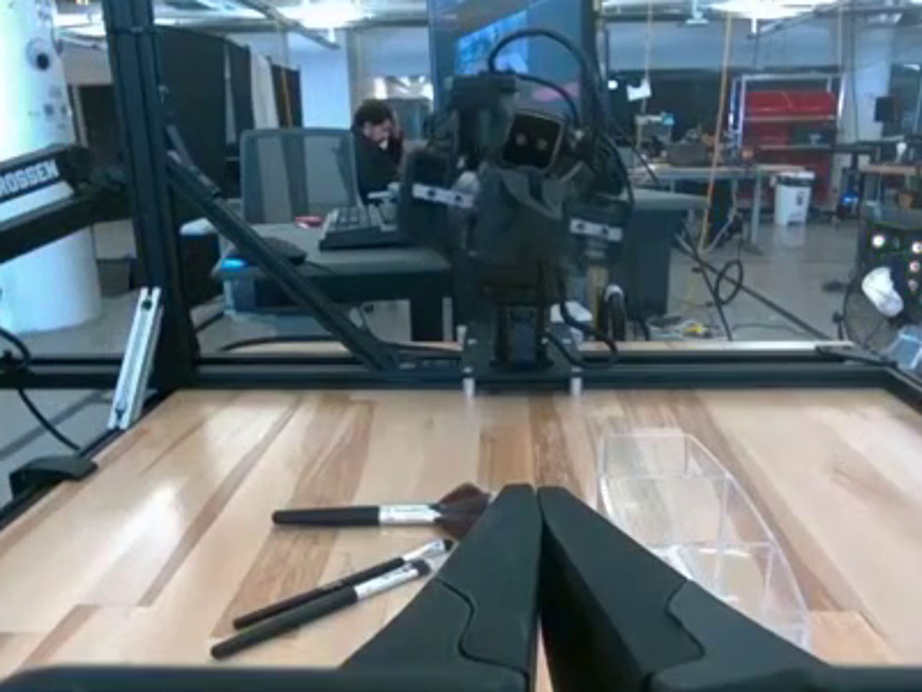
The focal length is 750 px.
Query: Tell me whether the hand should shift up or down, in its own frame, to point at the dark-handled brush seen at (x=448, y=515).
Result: Down.
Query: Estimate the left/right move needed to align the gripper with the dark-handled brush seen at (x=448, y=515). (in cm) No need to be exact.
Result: Left 2cm.
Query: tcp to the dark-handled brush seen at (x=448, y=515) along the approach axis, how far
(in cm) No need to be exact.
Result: 34cm.
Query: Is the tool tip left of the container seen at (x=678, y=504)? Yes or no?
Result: Yes.
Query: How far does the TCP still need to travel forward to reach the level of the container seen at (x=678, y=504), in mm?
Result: 360mm.
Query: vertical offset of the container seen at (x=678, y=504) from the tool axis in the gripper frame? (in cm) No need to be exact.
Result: Down 21cm.
